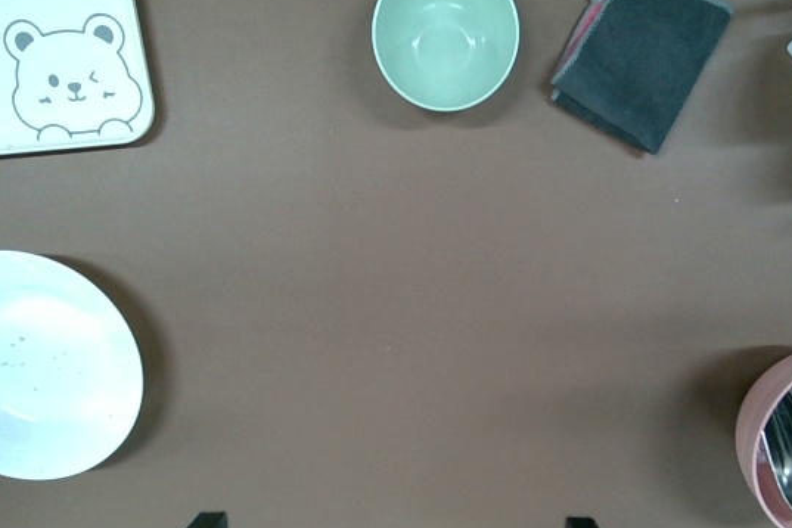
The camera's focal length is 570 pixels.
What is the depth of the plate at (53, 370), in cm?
56.5
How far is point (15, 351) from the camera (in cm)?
55.6
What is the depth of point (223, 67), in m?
0.510
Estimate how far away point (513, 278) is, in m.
0.559
